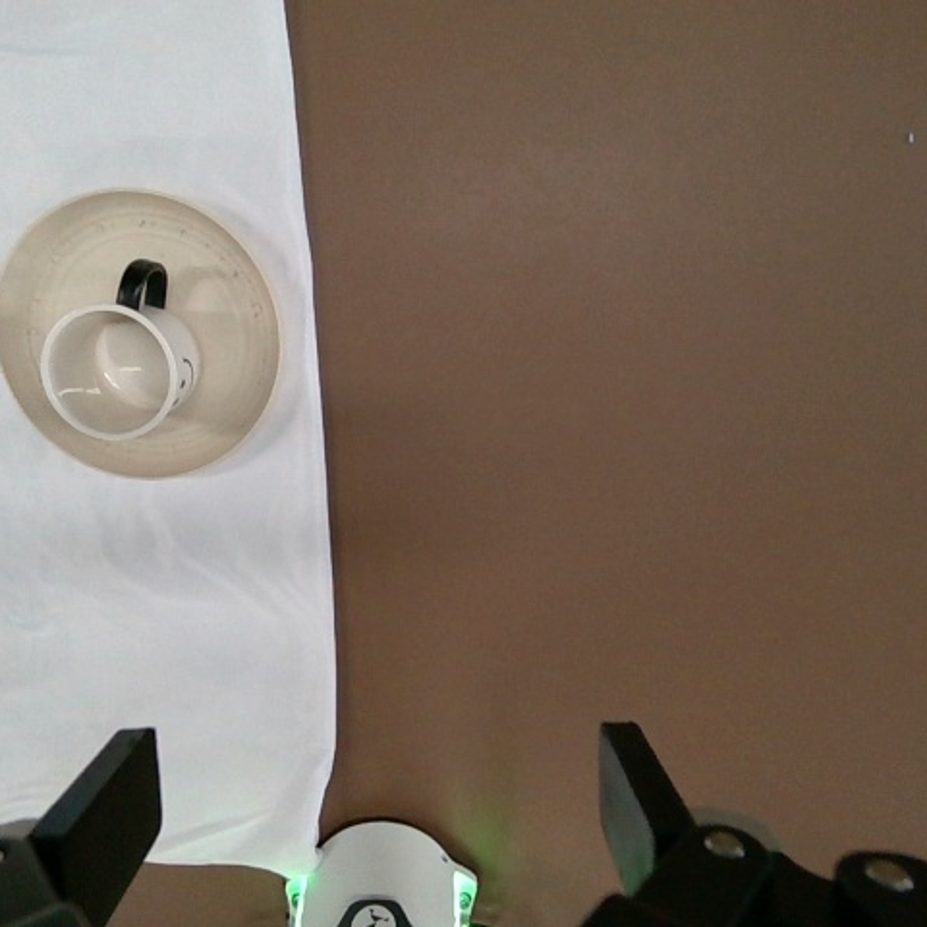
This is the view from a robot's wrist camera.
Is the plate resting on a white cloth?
Yes, it is.
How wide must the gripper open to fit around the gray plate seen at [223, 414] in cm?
22.6 cm
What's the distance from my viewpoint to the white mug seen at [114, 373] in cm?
60.2 cm
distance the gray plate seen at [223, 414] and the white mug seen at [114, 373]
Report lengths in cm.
9.2 cm
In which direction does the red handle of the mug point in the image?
The handle of the mug is black rather than red, and it points towards the top of the image.
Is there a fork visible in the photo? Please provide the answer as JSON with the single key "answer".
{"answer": "no"}
